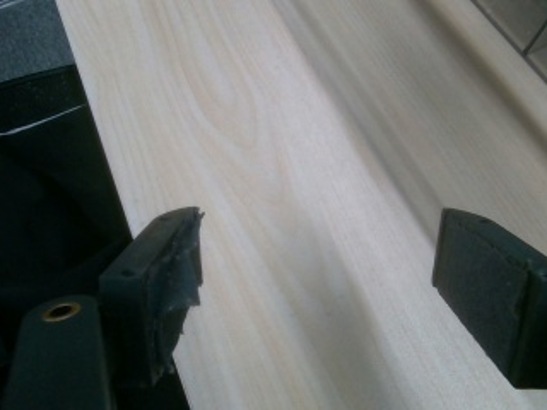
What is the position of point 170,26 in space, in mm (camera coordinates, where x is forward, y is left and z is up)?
(197, 55, 95)

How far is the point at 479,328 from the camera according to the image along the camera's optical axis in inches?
3.18

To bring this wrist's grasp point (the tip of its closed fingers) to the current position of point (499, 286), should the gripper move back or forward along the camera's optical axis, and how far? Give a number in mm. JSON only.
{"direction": "back", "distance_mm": 38}

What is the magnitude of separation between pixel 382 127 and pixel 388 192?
0.032 m

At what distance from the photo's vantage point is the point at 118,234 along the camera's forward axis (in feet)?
0.878

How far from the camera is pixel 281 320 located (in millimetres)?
145

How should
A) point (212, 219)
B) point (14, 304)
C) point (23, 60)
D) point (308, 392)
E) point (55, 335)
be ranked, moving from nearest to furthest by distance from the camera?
point (55, 335) < point (308, 392) < point (212, 219) < point (14, 304) < point (23, 60)

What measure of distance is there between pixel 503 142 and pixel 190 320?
15.7 centimetres

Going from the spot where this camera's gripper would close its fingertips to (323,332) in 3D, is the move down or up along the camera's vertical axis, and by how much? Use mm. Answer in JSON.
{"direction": "down", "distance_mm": 41}

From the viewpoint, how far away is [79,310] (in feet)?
0.215

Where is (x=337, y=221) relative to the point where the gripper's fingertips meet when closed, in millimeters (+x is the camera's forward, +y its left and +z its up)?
(45, -16, 2)

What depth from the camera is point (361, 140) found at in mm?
169

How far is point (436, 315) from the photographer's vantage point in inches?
5.62

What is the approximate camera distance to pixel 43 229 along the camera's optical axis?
0.842 feet

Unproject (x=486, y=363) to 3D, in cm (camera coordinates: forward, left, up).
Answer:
(13.7, -8.0, -6.0)

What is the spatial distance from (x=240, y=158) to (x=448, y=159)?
0.094m

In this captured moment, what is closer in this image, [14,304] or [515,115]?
[515,115]

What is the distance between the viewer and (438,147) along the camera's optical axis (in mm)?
166

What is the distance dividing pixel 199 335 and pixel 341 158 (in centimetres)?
9.6

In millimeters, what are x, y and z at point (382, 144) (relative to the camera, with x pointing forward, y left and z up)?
(168, -50, 28)

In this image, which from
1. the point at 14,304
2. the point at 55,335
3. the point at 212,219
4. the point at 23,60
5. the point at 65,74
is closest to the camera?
the point at 55,335

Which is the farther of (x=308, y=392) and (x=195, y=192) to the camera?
(x=195, y=192)

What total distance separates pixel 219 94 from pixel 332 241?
0.089 metres

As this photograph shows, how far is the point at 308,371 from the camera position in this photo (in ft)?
0.456

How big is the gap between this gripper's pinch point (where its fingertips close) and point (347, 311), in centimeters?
5.0

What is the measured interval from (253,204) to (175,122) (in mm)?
56
